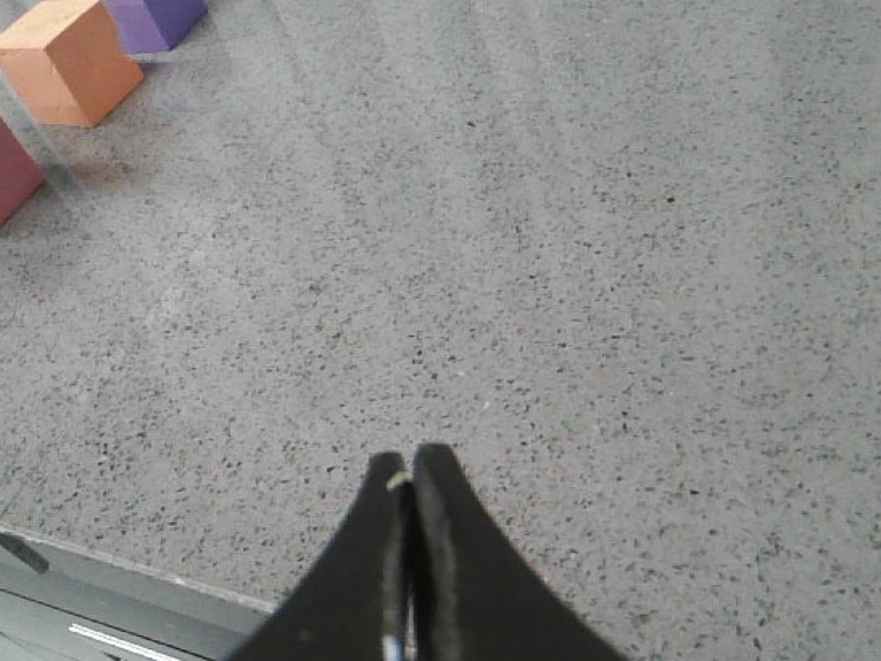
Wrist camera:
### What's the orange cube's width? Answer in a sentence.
I'd put it at 8.2 cm.

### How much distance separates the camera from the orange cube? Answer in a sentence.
The depth is 51.9 cm.

